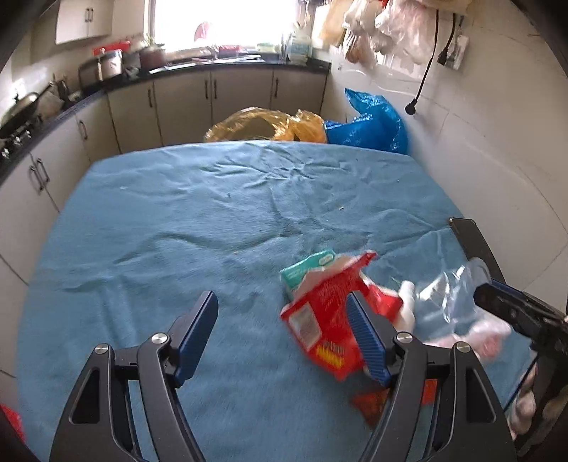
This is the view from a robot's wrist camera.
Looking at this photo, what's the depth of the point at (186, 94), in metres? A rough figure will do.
about 1.02 meters
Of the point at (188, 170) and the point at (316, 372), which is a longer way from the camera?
the point at (188, 170)
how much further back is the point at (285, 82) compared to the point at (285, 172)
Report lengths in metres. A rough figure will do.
about 0.77 meters
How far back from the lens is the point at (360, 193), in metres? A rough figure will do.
about 0.30 meters
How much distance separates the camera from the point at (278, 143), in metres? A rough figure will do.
about 0.37 meters
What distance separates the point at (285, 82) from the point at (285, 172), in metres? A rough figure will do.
about 1.14 meters
